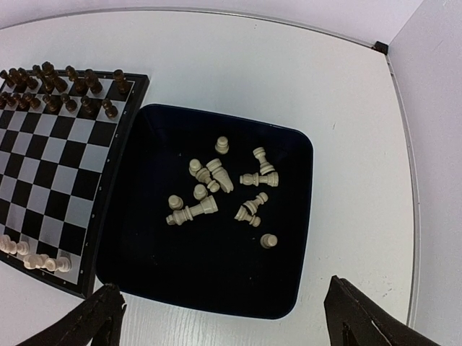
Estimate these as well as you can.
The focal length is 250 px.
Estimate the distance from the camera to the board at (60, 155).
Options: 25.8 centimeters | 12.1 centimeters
25.8 centimeters
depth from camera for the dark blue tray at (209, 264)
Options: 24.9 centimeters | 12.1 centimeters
24.9 centimeters
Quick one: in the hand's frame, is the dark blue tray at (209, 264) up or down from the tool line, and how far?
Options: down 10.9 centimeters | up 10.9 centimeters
down 10.9 centimeters
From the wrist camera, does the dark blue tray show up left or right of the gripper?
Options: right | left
left
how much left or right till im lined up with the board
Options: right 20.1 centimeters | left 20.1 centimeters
left 20.1 centimeters
